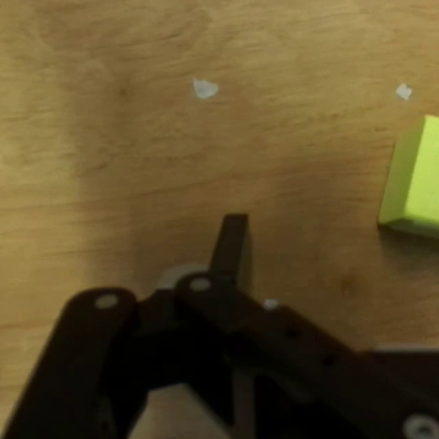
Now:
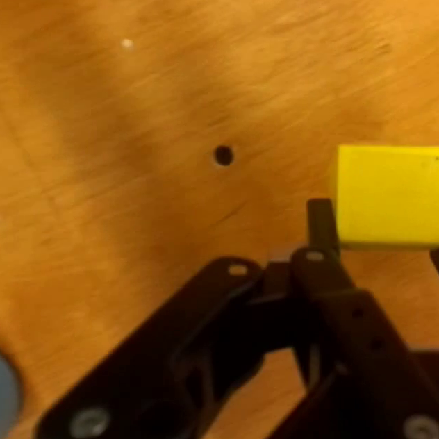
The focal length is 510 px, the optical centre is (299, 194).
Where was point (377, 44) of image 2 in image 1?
out of view
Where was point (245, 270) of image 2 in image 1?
on the gripper
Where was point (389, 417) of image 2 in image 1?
on the gripper
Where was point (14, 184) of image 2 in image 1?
out of view
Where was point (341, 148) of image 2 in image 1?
moved
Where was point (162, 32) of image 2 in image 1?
out of view
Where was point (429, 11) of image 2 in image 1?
out of view
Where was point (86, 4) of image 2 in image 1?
out of view
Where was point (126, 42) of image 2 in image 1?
out of view
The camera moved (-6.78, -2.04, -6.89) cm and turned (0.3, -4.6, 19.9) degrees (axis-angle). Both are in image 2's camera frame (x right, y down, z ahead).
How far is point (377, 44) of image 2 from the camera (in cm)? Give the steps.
Same point in image 1: out of view, so can't triangulate
Depth by eye ≈ 23.5 cm
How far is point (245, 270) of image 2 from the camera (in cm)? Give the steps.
Same point in image 1: it moves with the camera, so can't triangulate
Depth by eye ≈ 11.8 cm
